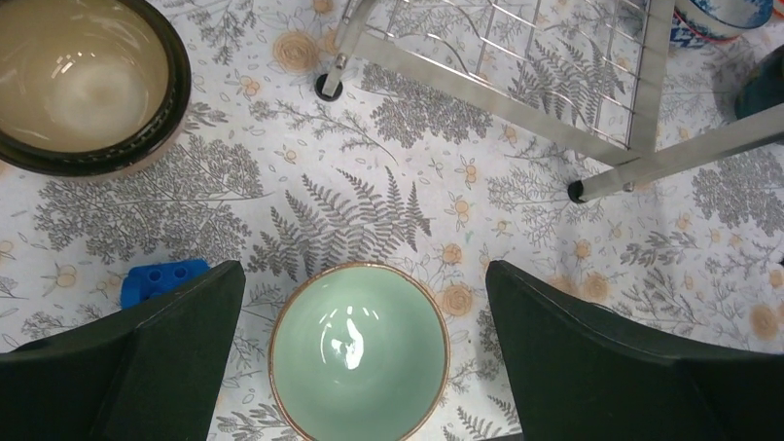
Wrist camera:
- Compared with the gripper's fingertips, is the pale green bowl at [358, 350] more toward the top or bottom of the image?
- Bottom.
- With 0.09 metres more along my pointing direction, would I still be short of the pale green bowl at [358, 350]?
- No.
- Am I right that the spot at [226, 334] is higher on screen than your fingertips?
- No.
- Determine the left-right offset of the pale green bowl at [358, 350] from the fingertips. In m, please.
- 0.009 metres left.
